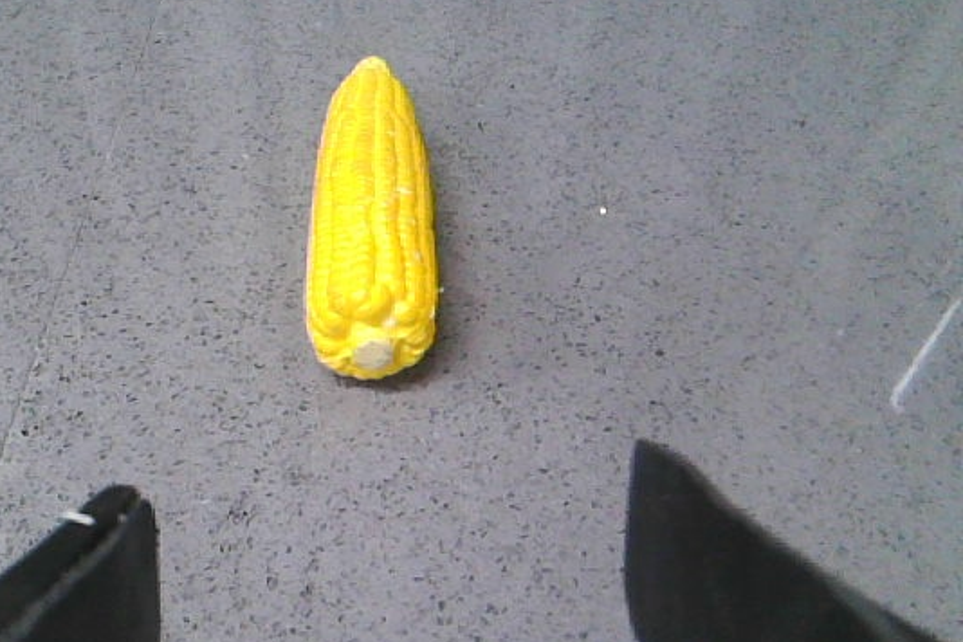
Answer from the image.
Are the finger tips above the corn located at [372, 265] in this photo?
No.
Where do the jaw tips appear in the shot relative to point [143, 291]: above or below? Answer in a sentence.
The jaw tips appear below point [143, 291] in the shot.
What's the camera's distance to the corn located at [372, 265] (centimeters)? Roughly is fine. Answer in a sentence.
By my estimate, the corn located at [372, 265] is 30 cm from the camera.
